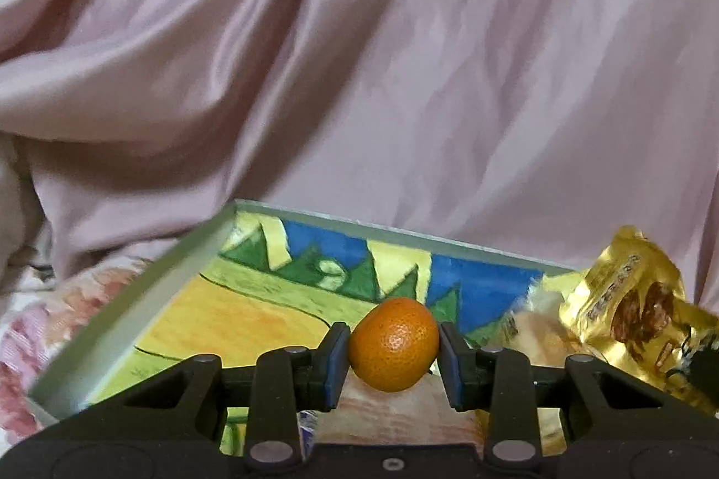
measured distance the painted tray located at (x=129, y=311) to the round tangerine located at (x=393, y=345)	0.17 m.
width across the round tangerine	0.03 m.
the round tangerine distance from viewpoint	0.13 m.
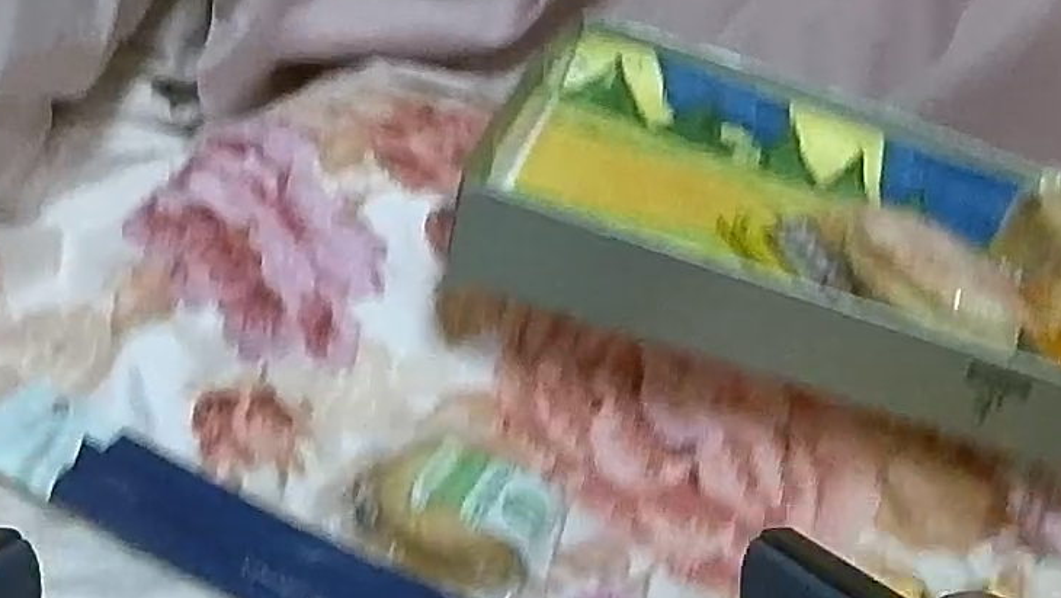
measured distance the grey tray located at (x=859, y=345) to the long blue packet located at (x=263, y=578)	0.19 m.
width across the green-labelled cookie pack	0.06 m.
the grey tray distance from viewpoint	0.31 m.
